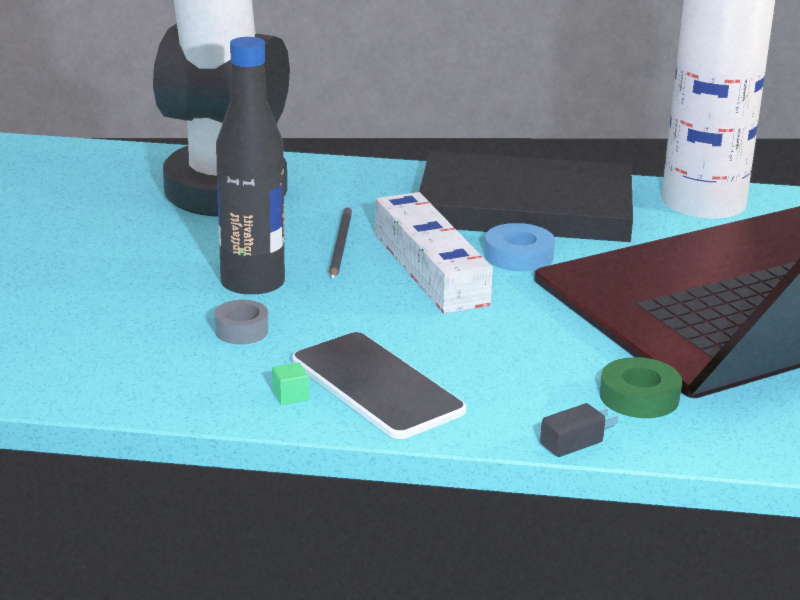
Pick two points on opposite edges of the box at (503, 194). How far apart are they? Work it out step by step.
Real span ≈ 21.4 cm
Edge pixels: (419, 189), (632, 203)
Span in pixels = √((632 - 419)² + (203 - 189)²) = 213 px
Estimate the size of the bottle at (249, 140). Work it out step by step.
Real span ≈ 23.6 cm
Edge pixels: (248, 37), (251, 294)
Span in pixels = √((251 - 248)² + (294 - 37)²) = 257 px
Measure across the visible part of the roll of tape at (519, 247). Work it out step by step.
Real span ≈ 6.5 cm
Edge pixels: (485, 245), (553, 249)
Span in pixels = √((553 - 485)² + (249 - 245)²) = 68 px
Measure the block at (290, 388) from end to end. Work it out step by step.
Real span ≈ 3.2 cm
Edge pixels: (287, 364), (293, 402)
Span in pixels = √((293 - 287)² + (402 - 364)²) = 38 px
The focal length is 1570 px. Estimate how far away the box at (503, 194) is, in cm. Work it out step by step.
Distance from the camera = focal length × real span / span in pixels = 1570 × 21.4 / 213 = 157.7 cm
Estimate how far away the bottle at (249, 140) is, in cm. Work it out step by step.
Distance from the camera = focal length × real span / span in pixels = 1570 × 23.6 / 257 = 144.2 cm
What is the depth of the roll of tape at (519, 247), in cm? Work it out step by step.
Distance from the camera = focal length × real span / span in pixels = 1570 × 6.5 / 68 = 150.1 cm
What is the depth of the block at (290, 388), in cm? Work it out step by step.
Distance from the camera = focal length × real span / span in pixels = 1570 × 3.2 / 38 = 132.2 cm
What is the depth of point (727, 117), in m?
1.55
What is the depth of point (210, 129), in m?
1.56
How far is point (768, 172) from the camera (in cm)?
412.5
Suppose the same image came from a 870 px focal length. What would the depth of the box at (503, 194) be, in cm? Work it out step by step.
Distance from the camera = focal length × real span / span in pixels = 870 × 21.4 / 213 = 87.4 cm
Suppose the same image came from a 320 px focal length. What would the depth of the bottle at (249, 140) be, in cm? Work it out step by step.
Distance from the camera = focal length × real span / span in pixels = 320 × 23.6 / 257 = 29.4 cm
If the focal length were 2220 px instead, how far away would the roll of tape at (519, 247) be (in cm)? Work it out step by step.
Distance from the camera = focal length × real span / span in pixels = 2220 × 6.5 / 68 = 212.2 cm
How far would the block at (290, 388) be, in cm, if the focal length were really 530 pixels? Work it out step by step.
Distance from the camera = focal length × real span / span in pixels = 530 × 3.2 / 38 = 44.6 cm
